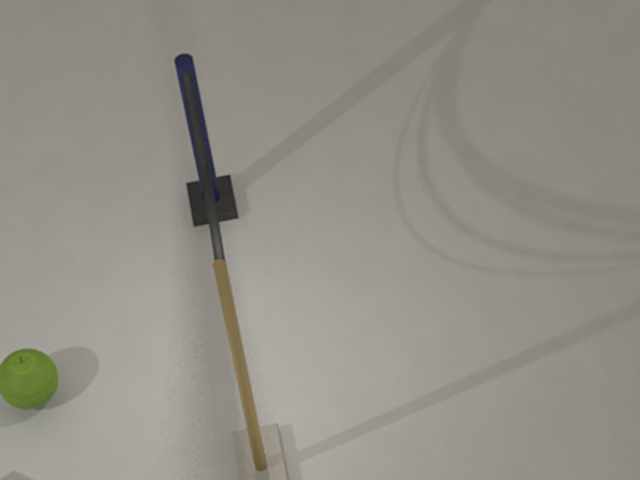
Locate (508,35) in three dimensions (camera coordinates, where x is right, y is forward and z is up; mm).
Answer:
(260, 2715, 282)

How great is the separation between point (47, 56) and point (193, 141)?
406mm

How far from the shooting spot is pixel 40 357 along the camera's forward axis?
235.6 centimetres

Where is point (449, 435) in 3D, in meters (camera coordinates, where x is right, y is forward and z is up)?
(0.152, 2.308, -0.229)

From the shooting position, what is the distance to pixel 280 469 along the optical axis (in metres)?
2.281

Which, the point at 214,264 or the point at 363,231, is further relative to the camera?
the point at 363,231

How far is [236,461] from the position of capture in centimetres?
229.4

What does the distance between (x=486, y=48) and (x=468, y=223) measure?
313 mm

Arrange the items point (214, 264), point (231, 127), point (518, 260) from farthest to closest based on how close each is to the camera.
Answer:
point (231, 127) > point (518, 260) > point (214, 264)

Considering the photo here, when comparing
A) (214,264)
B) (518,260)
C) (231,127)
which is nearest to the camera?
(214,264)

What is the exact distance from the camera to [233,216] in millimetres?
2541

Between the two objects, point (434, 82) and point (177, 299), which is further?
point (434, 82)

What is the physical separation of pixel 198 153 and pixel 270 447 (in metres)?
0.356

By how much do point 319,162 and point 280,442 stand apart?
450 millimetres

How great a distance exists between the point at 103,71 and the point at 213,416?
0.615m

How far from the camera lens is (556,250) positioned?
246.8 cm

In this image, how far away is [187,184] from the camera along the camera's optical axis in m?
2.574

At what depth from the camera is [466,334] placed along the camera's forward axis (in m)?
2.398

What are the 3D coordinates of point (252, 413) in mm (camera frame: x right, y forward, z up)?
(-75, 2193, -193)

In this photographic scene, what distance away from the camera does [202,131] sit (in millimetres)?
2446

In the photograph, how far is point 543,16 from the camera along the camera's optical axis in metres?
2.732

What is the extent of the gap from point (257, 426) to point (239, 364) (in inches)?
4.90

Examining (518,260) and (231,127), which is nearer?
(518,260)
